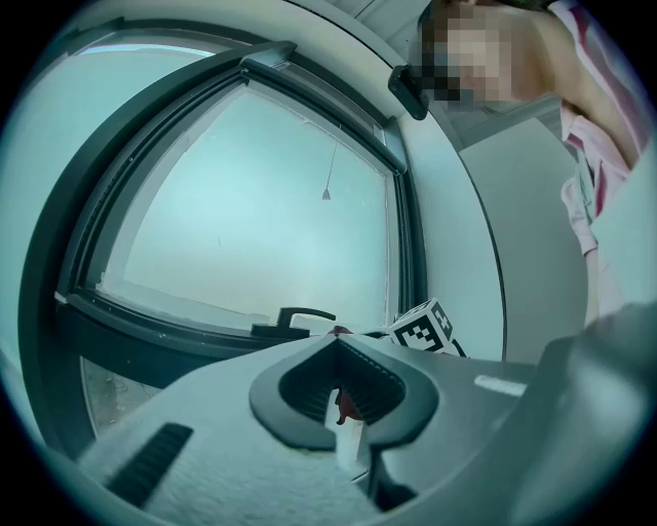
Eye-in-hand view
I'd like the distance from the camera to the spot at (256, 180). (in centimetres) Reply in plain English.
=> From the lens, the spot at (256, 180) is about 34.3cm away.
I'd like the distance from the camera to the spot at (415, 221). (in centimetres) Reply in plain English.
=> From the lens, the spot at (415, 221) is about 59.0cm away.
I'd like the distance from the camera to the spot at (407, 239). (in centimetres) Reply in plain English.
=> From the lens, the spot at (407, 239) is about 56.0cm away.
